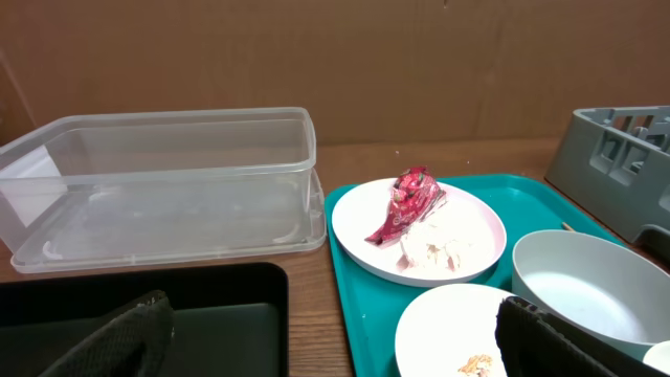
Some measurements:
How far ahead, along the approach direction, is the large round white plate near <359, 213> from the gripper fingers?
[a] 0.14 meters
[b] 0.58 meters
[c] 0.07 meters
[d] 0.29 meters
[d]

The distance from the gripper fingertips to the red wrapper near <417, 193> is what?
[a] 0.86 meters
[b] 0.33 meters
[c] 0.53 meters
[b]

Quick one: lateral offset from the jaws to the large round white plate near <359, 213>?
[a] 0.03 meters left
[b] 0.03 meters right
[b]

